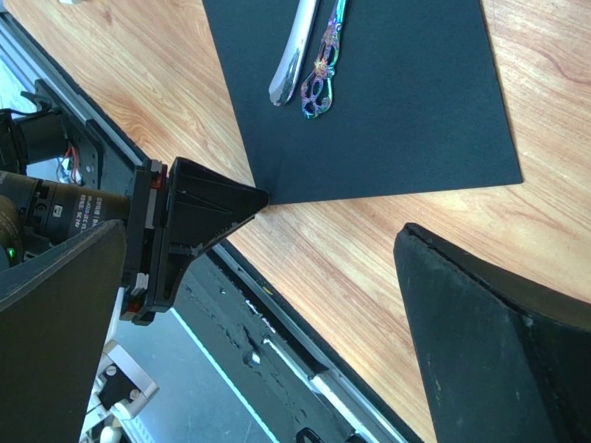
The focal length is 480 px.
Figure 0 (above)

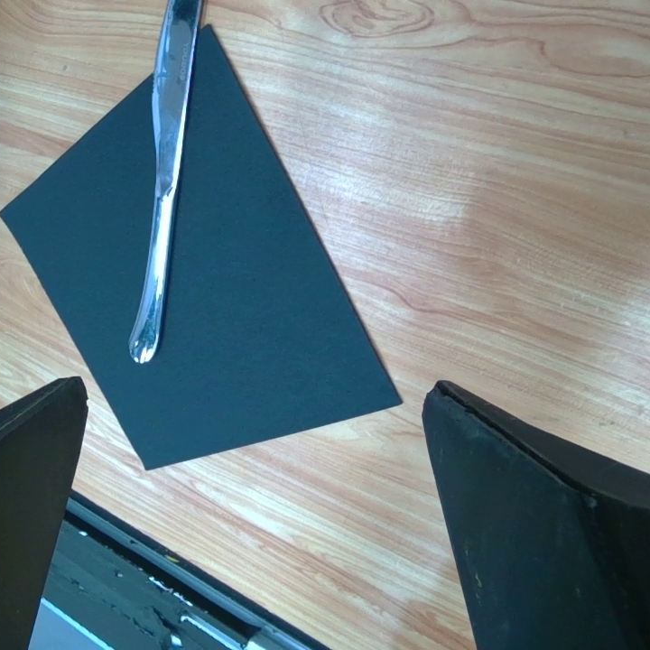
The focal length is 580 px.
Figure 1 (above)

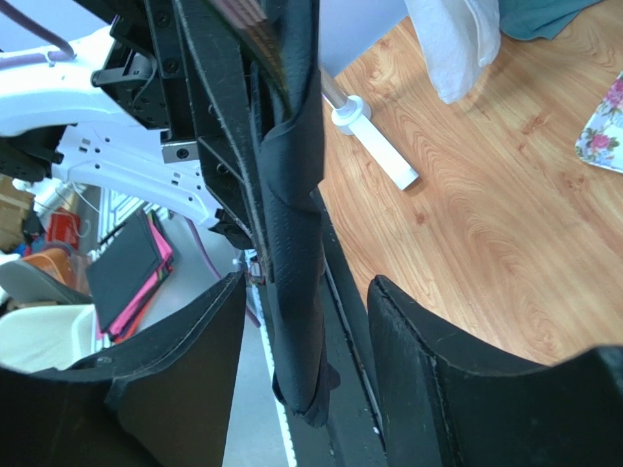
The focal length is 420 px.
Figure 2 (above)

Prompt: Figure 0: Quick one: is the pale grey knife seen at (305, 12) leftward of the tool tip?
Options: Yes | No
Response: No

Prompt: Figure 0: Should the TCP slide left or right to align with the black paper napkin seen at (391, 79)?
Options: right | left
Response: right

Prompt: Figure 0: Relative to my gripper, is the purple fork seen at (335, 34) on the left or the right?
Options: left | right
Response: right

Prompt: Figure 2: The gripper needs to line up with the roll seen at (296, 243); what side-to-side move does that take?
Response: 0.3 centimetres to the left

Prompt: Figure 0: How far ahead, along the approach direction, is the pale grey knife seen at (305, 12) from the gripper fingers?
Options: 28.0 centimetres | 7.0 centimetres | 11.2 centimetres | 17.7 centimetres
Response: 17.7 centimetres

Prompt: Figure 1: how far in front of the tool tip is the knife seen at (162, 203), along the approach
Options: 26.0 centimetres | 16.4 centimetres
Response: 16.4 centimetres

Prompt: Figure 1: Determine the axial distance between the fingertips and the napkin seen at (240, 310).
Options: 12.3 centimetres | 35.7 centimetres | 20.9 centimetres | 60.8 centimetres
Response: 12.3 centimetres

